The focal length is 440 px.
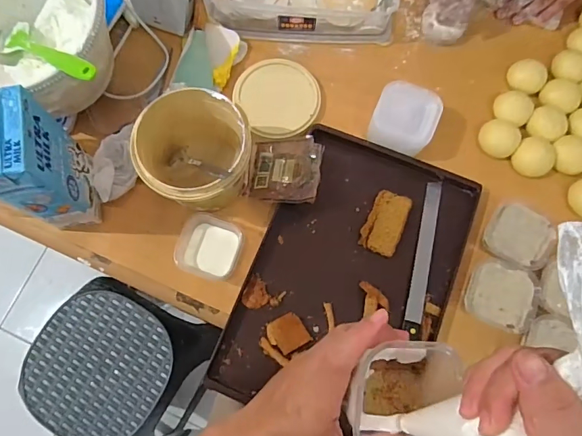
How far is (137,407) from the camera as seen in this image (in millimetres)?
787

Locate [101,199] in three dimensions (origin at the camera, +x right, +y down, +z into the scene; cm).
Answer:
(-25.0, -2.5, 56.8)

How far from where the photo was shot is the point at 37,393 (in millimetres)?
784

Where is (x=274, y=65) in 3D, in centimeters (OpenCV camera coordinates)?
(-2.4, -22.2, 64.1)

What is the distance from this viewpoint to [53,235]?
0.57 m

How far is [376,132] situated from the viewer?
594 millimetres

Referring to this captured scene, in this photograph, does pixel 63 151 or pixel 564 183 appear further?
pixel 564 183

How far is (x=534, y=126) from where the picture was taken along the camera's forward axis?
622mm

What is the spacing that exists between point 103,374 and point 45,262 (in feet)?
2.08

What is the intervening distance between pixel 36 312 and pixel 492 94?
4.241 feet

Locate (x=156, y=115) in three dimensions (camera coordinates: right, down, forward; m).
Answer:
(-0.158, -0.120, 0.508)

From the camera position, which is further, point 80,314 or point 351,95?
point 80,314

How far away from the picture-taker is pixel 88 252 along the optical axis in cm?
57.0

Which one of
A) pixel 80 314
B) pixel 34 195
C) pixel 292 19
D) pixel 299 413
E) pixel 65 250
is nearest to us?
pixel 299 413

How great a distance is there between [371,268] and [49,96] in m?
0.45

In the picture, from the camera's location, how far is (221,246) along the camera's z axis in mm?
584

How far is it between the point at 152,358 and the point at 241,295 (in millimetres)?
366

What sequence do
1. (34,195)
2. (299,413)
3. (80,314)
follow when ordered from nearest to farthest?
1. (299,413)
2. (34,195)
3. (80,314)

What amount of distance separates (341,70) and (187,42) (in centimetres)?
23.1

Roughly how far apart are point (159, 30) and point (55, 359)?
24.37 inches

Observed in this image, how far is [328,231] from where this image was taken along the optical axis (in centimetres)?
58.9

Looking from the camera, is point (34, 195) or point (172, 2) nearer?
point (34, 195)

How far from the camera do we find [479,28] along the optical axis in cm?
67.9
